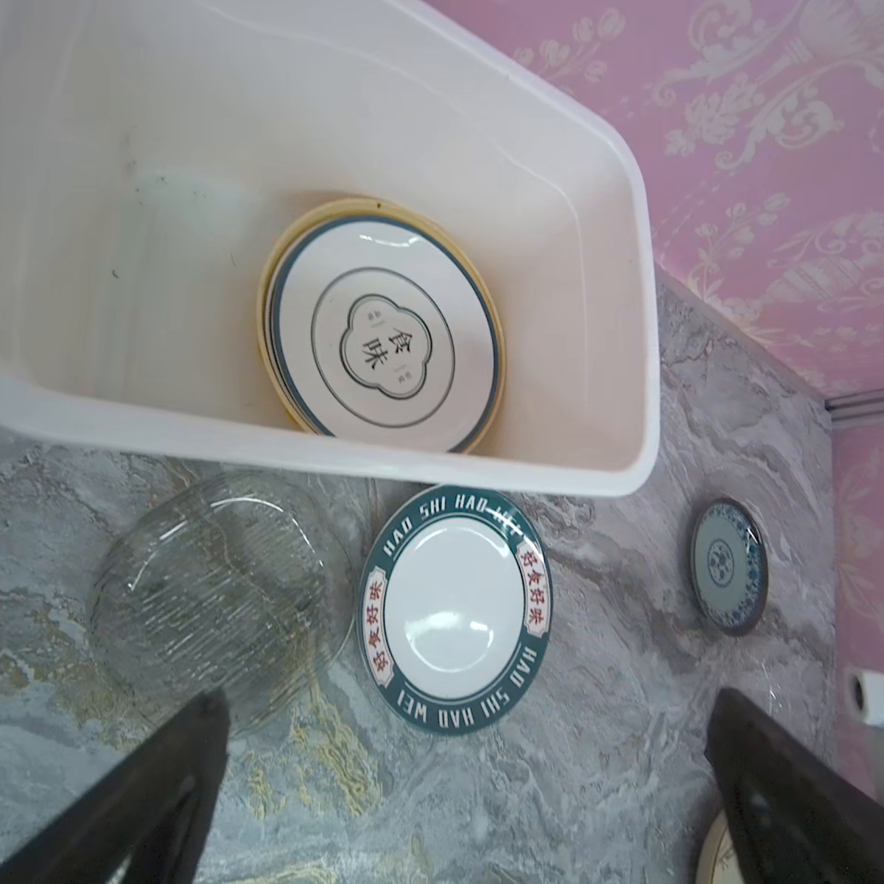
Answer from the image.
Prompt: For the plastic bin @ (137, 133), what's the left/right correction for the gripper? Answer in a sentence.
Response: The lateral shift required before the jaws line up with the plastic bin @ (137, 133) is 0.201 m left.

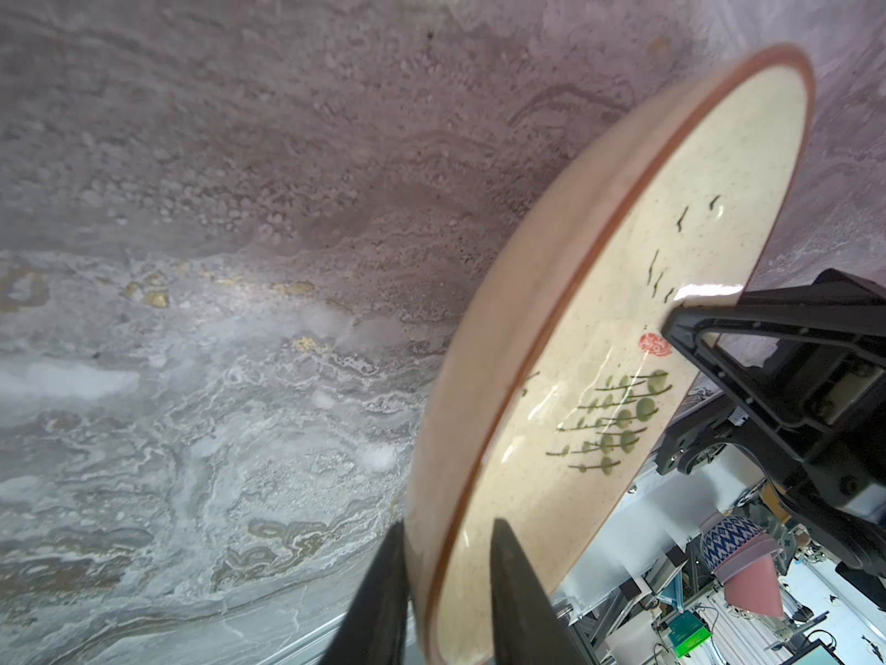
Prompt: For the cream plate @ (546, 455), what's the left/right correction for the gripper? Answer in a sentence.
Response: The lateral shift required before the jaws line up with the cream plate @ (546, 455) is 0.043 m right.

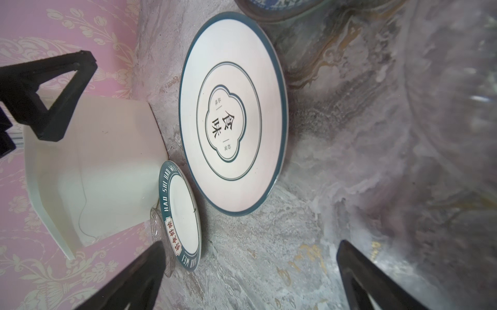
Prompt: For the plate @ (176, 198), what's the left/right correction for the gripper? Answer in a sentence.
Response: The lateral shift required before the jaws line up with the plate @ (176, 198) is 0.137 m left.

